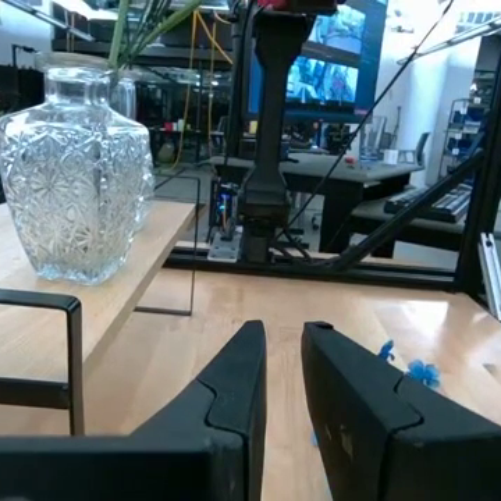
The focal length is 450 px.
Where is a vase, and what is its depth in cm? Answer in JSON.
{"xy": [73, 146], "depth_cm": 24.6}
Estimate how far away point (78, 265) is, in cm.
27.2
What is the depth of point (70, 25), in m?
4.09
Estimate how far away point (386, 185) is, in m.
1.31
